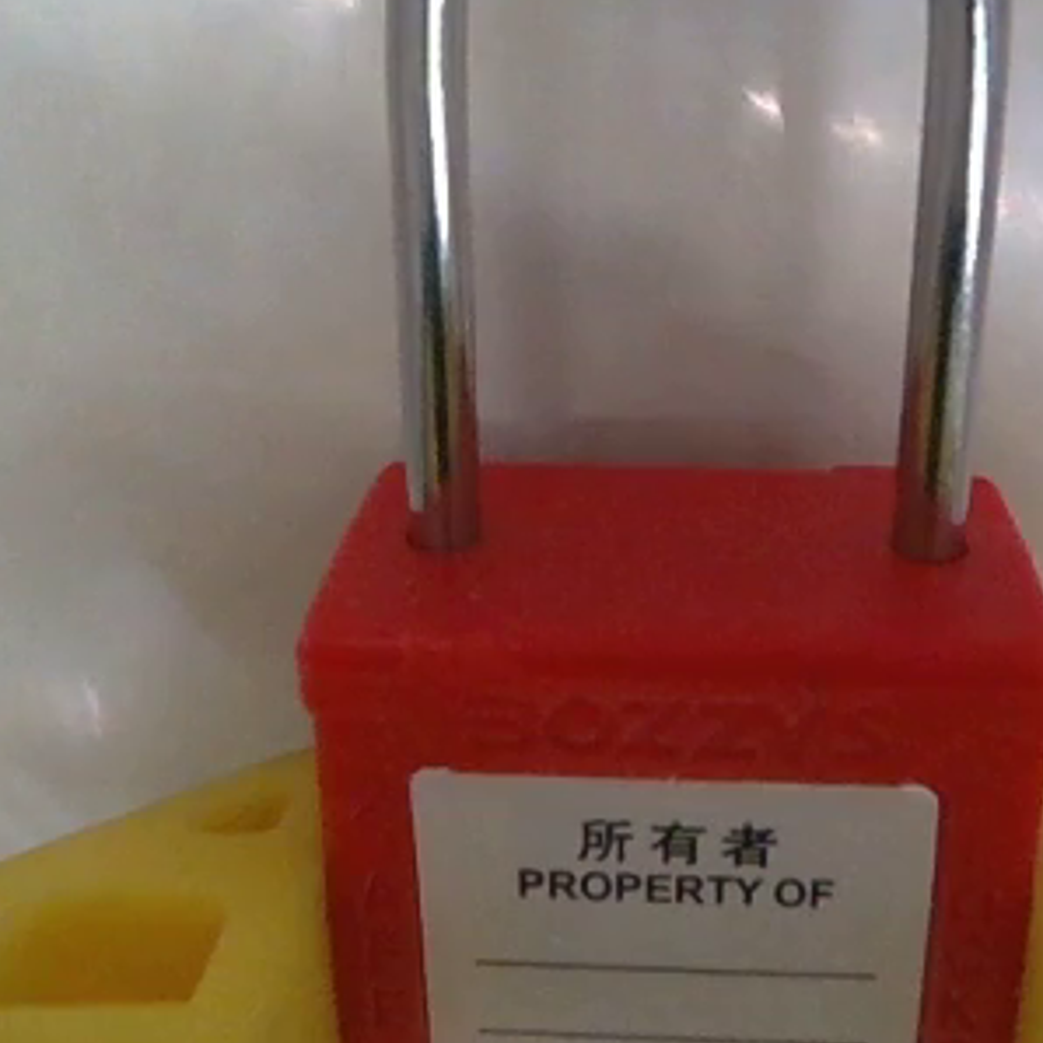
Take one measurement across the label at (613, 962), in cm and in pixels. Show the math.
Actual span ≈ 2.7 cm
Edge pixels: (428, 962), (922, 962)
Span in pixels = 922 − 428 = 494 px
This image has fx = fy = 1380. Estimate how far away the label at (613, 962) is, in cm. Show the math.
Distance from the camera = focal length × actual span / span in pixels = 1380 × 2.7 / 494 = 7.5 cm
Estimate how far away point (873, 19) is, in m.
0.086
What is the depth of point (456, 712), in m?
0.070
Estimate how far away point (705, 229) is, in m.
0.089
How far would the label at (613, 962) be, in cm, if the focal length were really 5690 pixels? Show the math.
Distance from the camera = focal length × actual span / span in pixels = 5690 × 2.7 / 494 = 31.1 cm
